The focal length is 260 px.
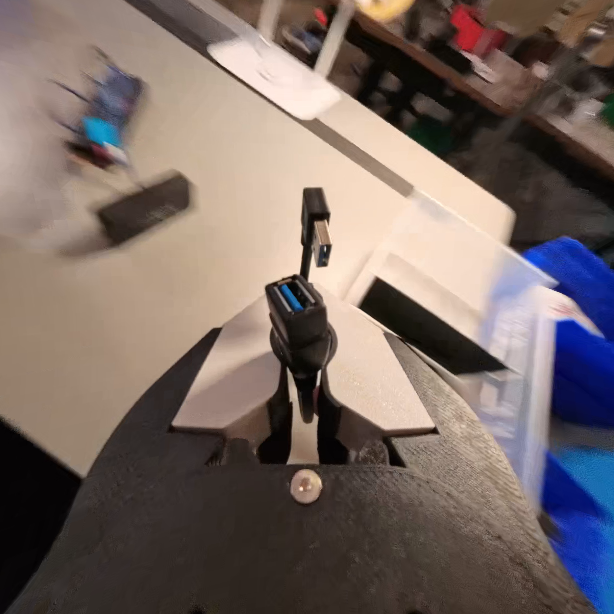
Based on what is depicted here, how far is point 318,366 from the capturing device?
0.08 meters

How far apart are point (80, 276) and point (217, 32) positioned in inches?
23.83

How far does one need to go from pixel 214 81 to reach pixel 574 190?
3.83 meters

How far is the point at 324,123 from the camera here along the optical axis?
0.52m

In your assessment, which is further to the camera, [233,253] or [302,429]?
[233,253]

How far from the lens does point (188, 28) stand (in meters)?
0.52

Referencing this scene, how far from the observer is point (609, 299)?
51.4 centimetres

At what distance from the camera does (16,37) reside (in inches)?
15.43

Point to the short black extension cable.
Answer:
[297, 316]

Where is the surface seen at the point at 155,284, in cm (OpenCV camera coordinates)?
(-17.3, -2.5, 30.2)

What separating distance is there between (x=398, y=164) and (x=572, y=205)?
329.4 centimetres

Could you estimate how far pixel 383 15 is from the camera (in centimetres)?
42.4

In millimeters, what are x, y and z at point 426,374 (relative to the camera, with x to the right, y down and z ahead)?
(36, 21, 81)

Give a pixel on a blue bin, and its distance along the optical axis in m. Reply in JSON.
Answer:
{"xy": [588, 377], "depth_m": 0.431}

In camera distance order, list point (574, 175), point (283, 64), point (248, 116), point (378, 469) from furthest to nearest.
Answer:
1. point (574, 175)
2. point (283, 64)
3. point (248, 116)
4. point (378, 469)

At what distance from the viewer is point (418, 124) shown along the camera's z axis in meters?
1.88

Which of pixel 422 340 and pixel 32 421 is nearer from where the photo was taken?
pixel 32 421

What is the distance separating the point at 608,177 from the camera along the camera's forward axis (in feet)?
4.30

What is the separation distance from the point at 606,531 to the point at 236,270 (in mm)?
601
